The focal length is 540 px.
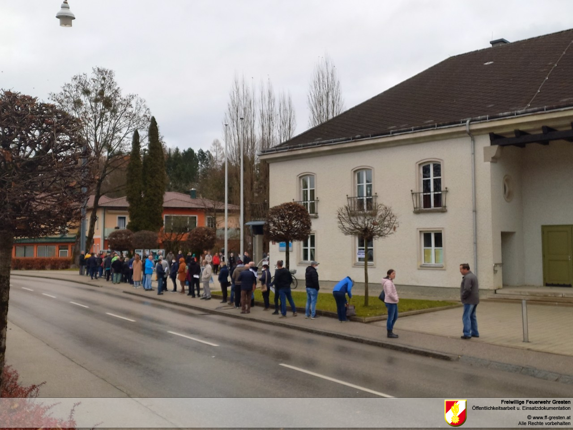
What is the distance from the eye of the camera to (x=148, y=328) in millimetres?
14477

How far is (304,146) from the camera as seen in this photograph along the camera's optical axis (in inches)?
1013

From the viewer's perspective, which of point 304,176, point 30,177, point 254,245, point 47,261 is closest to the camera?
point 30,177

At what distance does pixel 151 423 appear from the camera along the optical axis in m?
6.47

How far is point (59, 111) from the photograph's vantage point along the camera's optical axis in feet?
23.7

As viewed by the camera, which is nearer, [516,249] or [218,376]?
[218,376]

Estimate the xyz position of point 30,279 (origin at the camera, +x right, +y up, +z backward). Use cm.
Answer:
(-1638, -414, -3462)

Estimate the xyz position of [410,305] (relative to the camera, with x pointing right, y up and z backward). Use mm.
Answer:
(4181, -3036, -18203)

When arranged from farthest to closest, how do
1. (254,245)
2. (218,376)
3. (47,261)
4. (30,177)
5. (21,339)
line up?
(47,261) → (254,245) → (21,339) → (218,376) → (30,177)

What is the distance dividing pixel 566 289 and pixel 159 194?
119ft

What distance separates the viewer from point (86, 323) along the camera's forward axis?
50.1 ft

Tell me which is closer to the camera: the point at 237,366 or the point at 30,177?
the point at 30,177

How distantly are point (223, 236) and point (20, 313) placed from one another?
2793 centimetres

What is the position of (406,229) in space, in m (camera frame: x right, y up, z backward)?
(4.95, -0.58, -22.34)

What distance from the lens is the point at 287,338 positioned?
13273mm

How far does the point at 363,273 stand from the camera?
23.6m

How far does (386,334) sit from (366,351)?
174 cm

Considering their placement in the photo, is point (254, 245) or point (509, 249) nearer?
point (509, 249)

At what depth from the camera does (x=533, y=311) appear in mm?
16906

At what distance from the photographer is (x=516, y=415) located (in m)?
7.11

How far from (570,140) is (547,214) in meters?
3.03

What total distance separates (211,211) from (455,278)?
3020 cm

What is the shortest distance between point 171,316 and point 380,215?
7.45m
